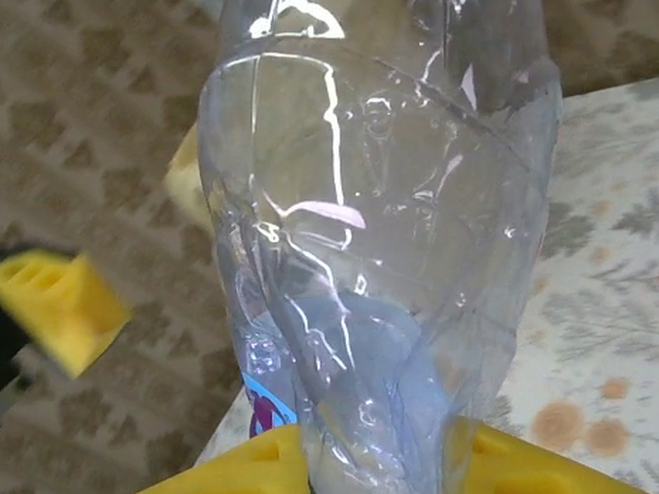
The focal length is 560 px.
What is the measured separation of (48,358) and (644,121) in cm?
56.1

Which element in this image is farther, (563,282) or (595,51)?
(595,51)

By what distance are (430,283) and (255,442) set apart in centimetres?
3.8

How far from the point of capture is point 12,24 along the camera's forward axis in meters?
0.728

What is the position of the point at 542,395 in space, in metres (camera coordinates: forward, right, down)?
(0.445, 0.175, 0.123)

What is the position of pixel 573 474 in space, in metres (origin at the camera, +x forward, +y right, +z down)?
(0.069, 0.032, 0.030)

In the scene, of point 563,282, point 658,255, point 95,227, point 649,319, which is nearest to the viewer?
point 649,319

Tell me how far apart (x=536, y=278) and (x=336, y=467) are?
50.2 centimetres

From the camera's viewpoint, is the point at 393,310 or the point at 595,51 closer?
the point at 393,310

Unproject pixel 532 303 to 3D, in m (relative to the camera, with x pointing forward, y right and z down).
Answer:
(0.511, 0.191, 0.054)

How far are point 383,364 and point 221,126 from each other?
0.037m

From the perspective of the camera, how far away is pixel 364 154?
2.58 inches

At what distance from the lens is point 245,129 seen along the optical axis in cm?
7.1

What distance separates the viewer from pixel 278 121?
6.9 centimetres

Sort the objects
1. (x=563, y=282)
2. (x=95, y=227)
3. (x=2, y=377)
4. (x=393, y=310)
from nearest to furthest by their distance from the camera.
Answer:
(x=393, y=310) → (x=2, y=377) → (x=563, y=282) → (x=95, y=227)

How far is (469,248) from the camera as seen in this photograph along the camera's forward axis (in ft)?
0.235

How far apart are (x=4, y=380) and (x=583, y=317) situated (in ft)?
1.362

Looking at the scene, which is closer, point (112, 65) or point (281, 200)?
point (281, 200)

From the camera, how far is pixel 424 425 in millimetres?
64

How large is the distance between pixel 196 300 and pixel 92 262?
156 millimetres

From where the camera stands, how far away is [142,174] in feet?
2.672

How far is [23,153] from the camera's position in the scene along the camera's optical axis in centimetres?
73.7

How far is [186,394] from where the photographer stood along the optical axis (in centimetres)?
84.9
